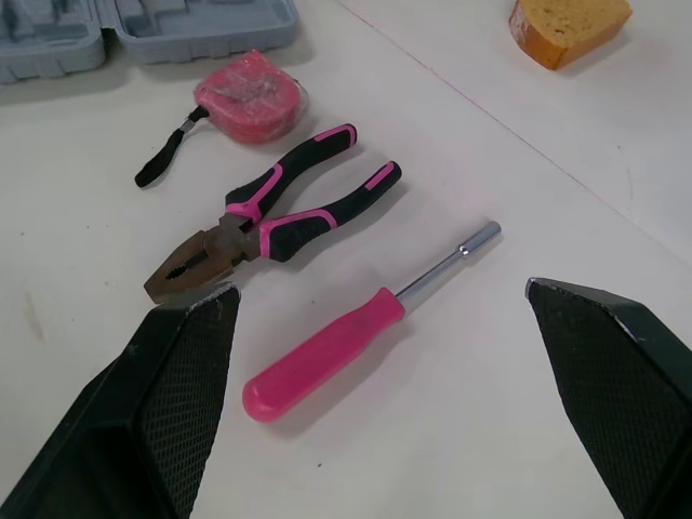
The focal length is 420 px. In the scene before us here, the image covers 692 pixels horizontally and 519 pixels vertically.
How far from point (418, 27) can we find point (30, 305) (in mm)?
323

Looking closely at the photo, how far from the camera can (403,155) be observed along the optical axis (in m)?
0.269

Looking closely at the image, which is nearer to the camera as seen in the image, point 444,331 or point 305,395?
point 305,395

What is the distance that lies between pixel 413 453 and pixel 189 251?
0.141 meters

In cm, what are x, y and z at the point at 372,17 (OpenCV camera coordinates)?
(1.9, -19.0, 33.4)

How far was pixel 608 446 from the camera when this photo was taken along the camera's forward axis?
0.240 ft

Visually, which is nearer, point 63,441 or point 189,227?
point 63,441

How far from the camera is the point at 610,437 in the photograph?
0.072 metres

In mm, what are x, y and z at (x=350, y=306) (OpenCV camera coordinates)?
(1, 24, 216)

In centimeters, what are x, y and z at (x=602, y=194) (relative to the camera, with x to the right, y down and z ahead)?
(17.0, -4.3, 28.1)

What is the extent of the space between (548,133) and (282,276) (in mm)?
218

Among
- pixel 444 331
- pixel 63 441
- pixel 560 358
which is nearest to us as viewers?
pixel 63 441

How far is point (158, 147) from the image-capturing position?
247 mm

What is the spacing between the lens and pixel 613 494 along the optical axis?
0.237ft

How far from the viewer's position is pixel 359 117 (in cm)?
27.9

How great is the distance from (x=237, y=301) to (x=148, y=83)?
226mm

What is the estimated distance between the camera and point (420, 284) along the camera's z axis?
0.737 feet

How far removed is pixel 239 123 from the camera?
0.827 ft

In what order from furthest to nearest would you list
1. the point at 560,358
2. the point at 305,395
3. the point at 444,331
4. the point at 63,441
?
the point at 444,331
the point at 305,395
the point at 560,358
the point at 63,441

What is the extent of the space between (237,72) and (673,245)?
0.299m

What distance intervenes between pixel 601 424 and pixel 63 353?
0.208m

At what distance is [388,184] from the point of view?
0.247 meters

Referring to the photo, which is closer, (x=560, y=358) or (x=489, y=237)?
(x=560, y=358)
